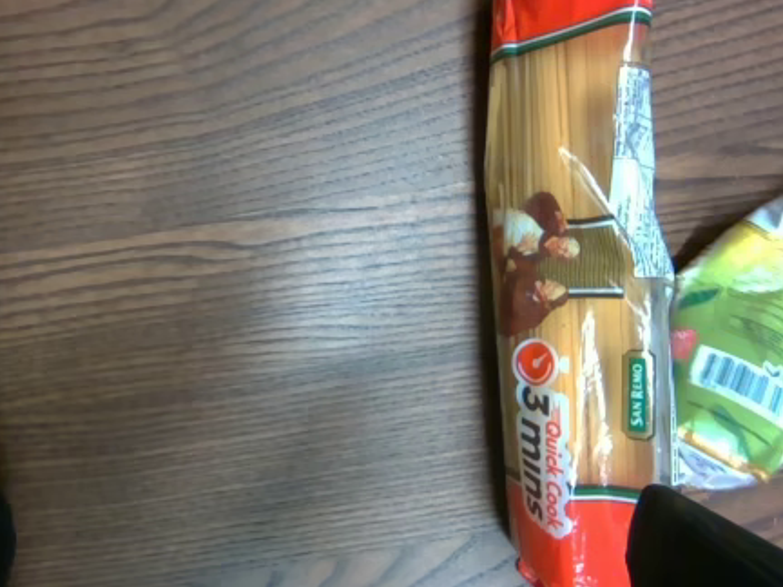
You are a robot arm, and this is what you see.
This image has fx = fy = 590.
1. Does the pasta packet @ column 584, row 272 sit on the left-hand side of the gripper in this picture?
no
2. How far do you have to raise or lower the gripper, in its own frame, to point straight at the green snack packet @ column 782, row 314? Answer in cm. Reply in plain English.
The TCP, moving up or down in the end effector's frame to center on the green snack packet @ column 782, row 314, needs to go 3.2 cm down.
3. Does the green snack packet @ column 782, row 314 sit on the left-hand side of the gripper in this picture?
no
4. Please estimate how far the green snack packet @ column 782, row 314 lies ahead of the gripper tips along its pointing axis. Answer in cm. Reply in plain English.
The along-axis distance from the fingertips to the green snack packet @ column 782, row 314 works out to 13.8 cm.
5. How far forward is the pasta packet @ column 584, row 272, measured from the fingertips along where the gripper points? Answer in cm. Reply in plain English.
Only counting the approach direction, the pasta packet @ column 584, row 272 is forward of the fingertip plane by 13.5 cm.
